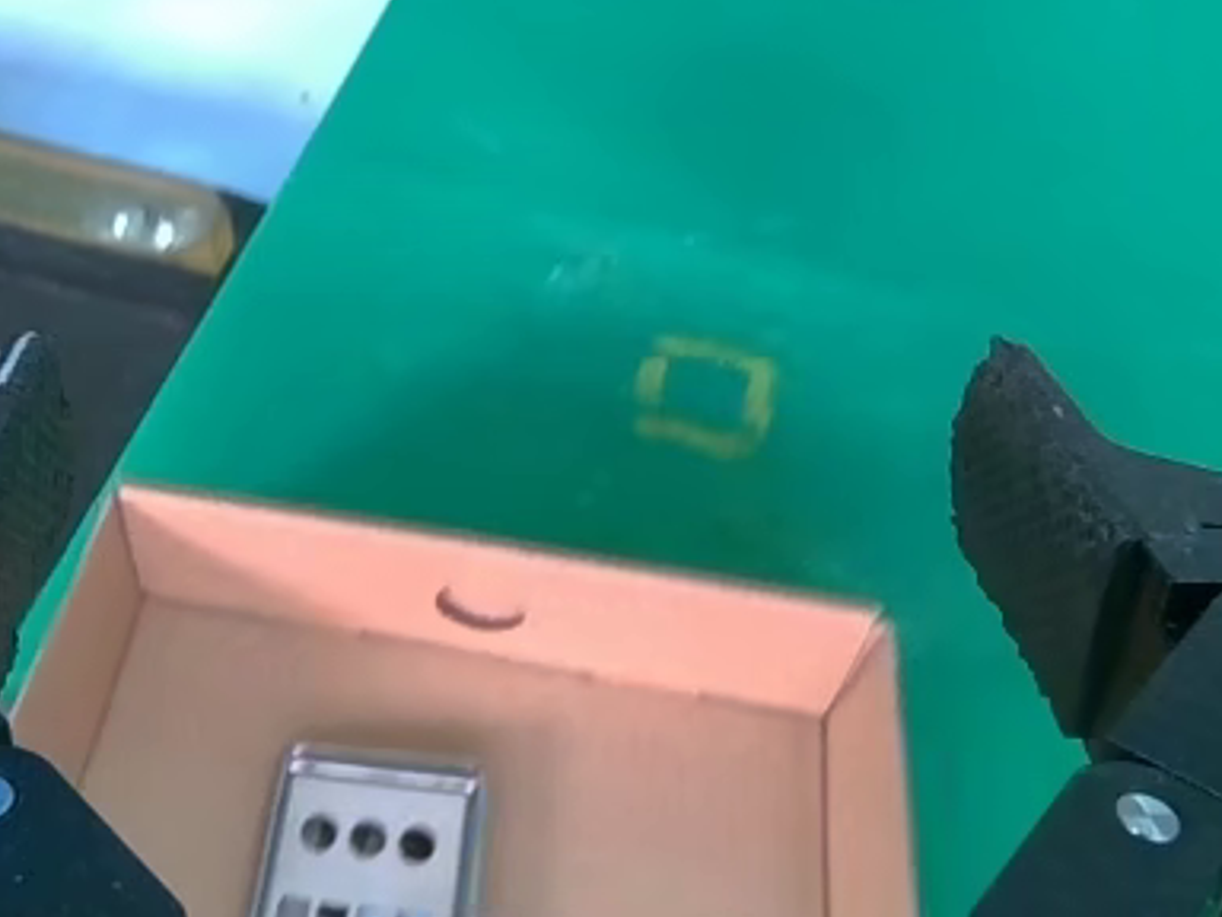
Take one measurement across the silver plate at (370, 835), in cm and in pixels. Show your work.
True size ≈ 4.9 cm
Edges: (266, 846), (478, 868)
Size in the image = √((478 − 266)² + (868 − 846)²) = 213 px
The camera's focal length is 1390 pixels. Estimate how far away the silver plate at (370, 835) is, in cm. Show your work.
Depth = focal length × true size ÷ size in the image = 1390 × 4.9 ÷ 213 = 32.0 cm
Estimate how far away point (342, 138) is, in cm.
49.6
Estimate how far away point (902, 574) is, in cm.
37.7
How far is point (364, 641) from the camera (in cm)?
35.4
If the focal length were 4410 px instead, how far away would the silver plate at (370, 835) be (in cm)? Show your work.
Depth = focal length × true size ÷ size in the image = 4410 × 4.9 ÷ 213 = 101.5 cm
